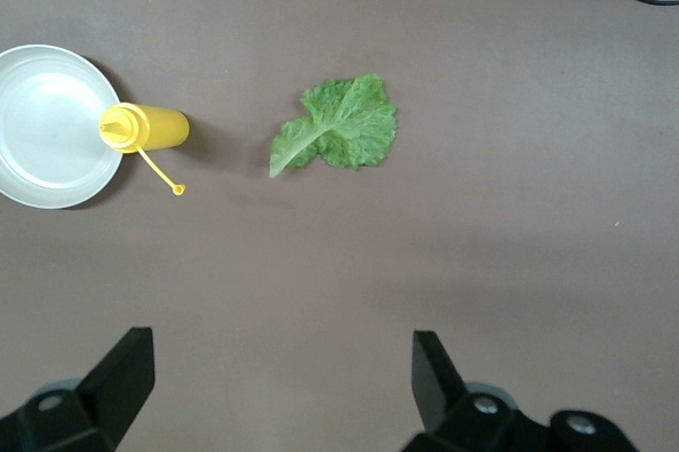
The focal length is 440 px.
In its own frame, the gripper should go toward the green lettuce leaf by 2.1 inches right and 3.1 inches up.
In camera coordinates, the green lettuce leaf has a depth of 21.0 inches.
